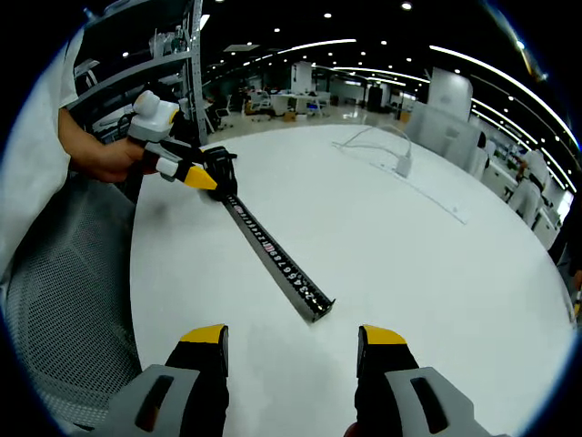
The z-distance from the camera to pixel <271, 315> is 173 millimeters.
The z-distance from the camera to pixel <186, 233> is 247 millimeters.
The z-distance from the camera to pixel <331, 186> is 343 millimeters.
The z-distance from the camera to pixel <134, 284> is 179 millimeters.
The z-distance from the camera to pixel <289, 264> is 210 millimeters.
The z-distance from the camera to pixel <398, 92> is 3775 millimeters.
